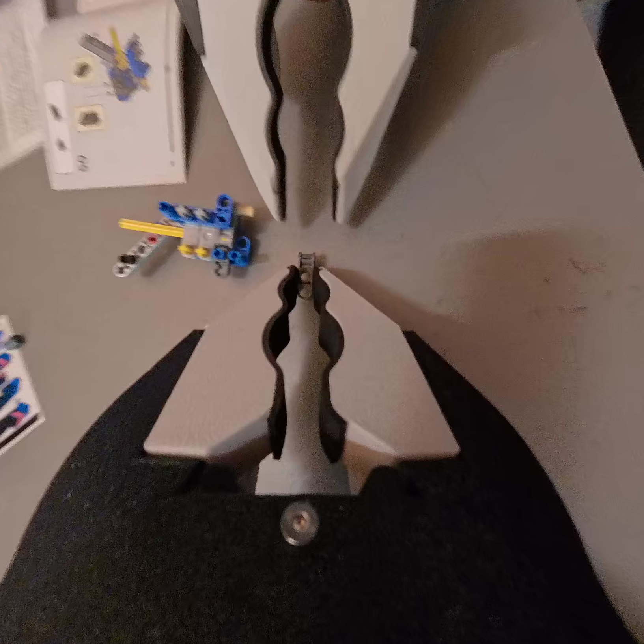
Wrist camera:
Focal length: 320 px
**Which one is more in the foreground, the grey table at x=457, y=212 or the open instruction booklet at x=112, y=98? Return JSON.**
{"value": "grey table"}

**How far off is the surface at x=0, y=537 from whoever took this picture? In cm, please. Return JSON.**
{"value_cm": 18.0}

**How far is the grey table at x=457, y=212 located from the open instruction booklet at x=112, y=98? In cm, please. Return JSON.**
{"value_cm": 21.0}

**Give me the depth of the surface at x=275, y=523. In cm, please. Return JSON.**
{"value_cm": 5.2}

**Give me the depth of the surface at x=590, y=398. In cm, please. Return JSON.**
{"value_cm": 13.5}

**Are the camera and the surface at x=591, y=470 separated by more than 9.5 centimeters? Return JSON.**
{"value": true}

